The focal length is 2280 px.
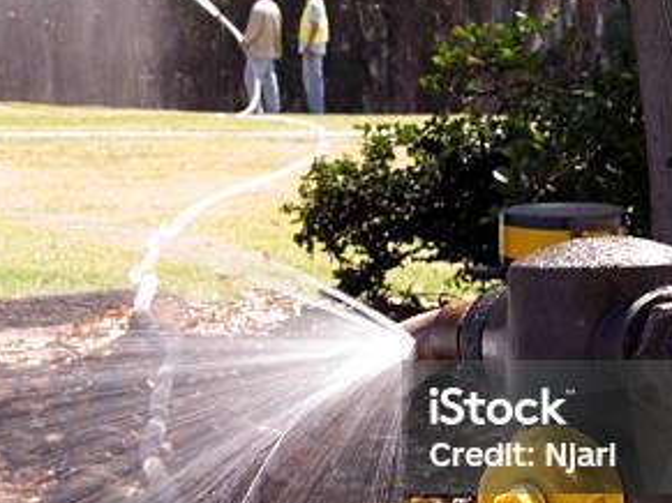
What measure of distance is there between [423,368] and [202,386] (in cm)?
502

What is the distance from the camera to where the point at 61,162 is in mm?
18874

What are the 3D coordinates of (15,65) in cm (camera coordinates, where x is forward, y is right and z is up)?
(4831, -682, 395)

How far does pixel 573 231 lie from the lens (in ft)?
12.1

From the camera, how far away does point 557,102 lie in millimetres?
8695

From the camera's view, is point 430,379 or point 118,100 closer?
point 430,379

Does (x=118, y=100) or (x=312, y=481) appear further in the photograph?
(x=118, y=100)

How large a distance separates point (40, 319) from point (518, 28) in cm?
292

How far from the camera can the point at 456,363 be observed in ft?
10.3

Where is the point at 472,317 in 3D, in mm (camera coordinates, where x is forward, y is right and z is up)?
(2931, 175, -85)

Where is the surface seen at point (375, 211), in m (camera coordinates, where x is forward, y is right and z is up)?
(10.19, 0.18, 0.18)

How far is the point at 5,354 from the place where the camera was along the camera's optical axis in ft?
32.0

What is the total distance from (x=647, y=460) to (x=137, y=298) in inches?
320

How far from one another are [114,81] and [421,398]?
140 ft

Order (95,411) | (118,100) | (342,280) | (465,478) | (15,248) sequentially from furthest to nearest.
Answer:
(118,100) > (15,248) > (342,280) > (95,411) > (465,478)

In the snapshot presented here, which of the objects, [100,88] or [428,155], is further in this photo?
[100,88]

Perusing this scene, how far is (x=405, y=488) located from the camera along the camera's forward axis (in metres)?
7.00

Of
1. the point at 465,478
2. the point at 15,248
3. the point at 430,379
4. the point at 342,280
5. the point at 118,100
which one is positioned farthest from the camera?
the point at 118,100

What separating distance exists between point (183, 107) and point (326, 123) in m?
24.1

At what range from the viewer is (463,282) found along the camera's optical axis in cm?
1064

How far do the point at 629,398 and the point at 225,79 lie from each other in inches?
1791

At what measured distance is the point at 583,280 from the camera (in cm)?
263

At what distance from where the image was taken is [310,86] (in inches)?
1125
